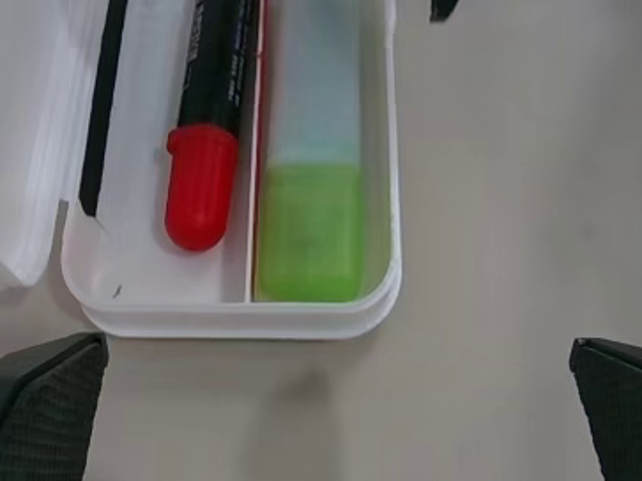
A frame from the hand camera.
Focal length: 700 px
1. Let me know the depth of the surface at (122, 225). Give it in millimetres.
189 millimetres.
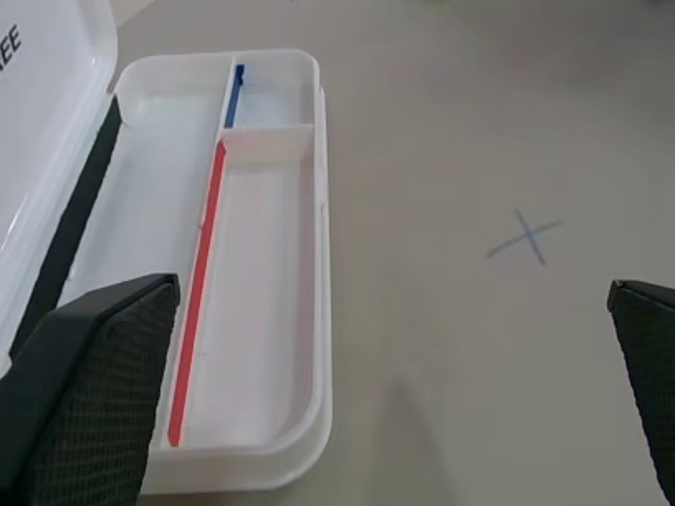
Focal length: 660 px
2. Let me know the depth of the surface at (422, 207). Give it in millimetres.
229 millimetres.
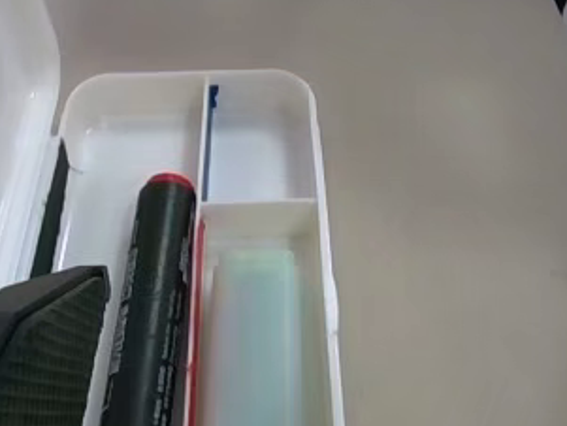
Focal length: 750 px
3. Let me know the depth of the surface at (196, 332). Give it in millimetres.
202 millimetres.
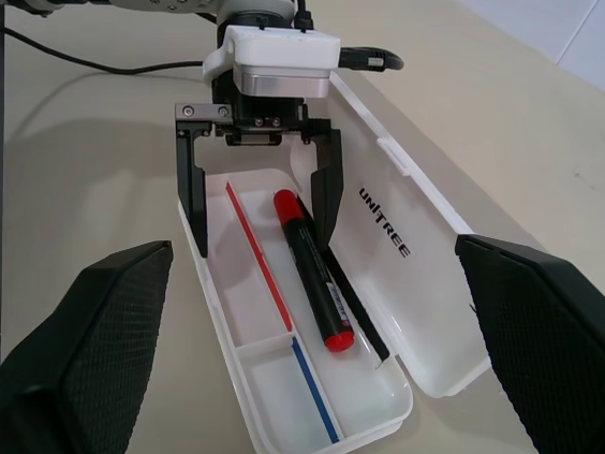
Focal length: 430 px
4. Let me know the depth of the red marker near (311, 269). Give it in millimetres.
269 millimetres.
